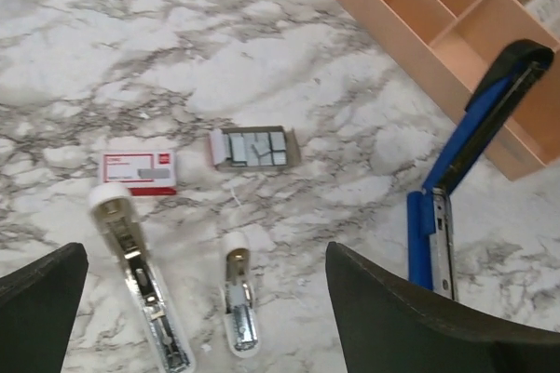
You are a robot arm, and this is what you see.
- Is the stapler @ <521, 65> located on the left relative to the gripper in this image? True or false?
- false
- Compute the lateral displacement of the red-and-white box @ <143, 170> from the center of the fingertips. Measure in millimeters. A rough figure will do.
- 64 millimetres left, approximately.
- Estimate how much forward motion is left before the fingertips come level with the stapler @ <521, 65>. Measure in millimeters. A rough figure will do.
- Something like 174 millimetres.
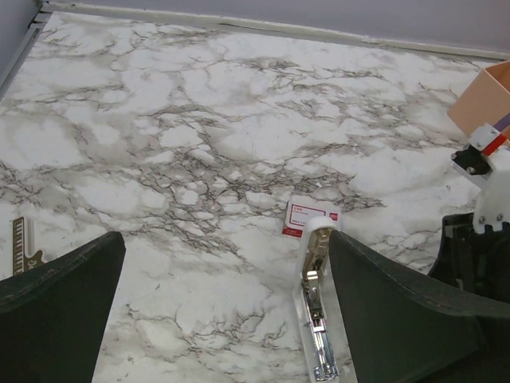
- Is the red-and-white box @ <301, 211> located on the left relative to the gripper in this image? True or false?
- false
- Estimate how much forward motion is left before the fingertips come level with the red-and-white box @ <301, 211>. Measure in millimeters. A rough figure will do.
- Something like 175 millimetres.
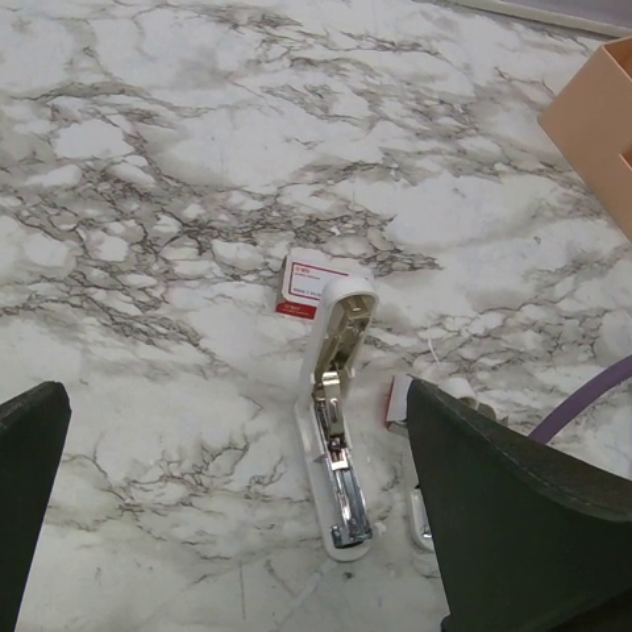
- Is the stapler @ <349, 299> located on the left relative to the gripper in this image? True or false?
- false
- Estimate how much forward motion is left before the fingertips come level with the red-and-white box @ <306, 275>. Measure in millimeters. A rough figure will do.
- Something like 208 millimetres.
